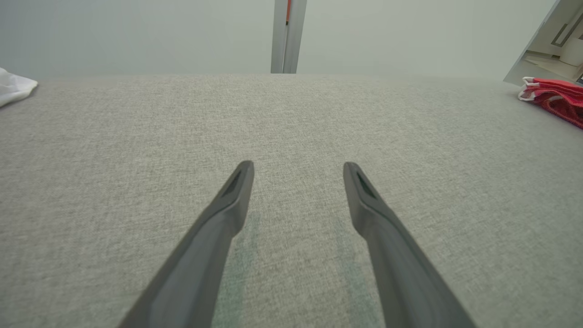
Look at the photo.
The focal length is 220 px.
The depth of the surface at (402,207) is 141 millimeters.
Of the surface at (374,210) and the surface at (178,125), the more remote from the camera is the surface at (178,125).
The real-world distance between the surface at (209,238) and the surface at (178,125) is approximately 137 millimeters.
